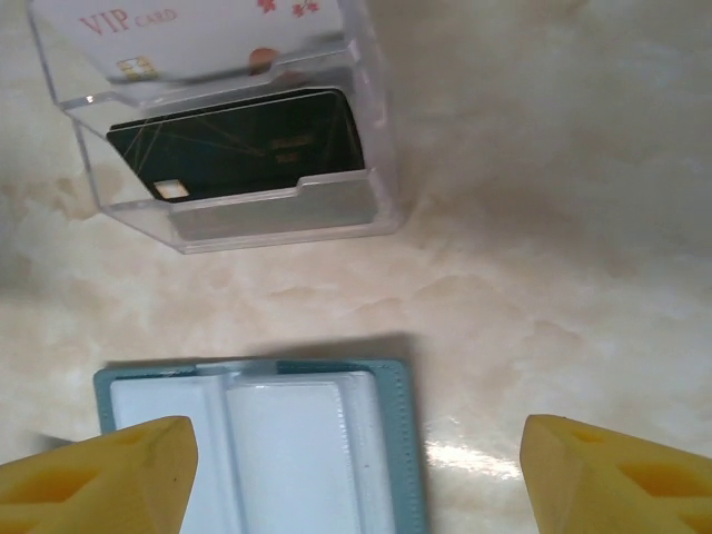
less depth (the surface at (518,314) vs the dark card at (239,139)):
the dark card at (239,139)
